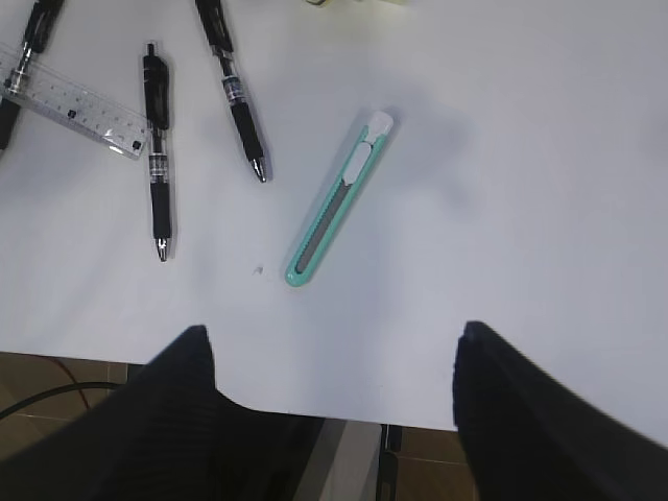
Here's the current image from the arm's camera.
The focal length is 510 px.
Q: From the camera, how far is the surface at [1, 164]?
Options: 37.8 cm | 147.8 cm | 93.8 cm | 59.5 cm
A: 37.8 cm
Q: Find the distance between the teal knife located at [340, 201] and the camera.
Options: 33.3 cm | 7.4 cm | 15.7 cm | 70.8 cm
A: 33.3 cm
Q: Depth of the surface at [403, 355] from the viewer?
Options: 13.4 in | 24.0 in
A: 13.4 in
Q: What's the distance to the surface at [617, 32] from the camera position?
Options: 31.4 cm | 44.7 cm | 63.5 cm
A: 31.4 cm
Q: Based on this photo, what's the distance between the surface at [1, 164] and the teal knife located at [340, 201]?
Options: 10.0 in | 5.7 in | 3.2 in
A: 10.0 in
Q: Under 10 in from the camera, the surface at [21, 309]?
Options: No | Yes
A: No
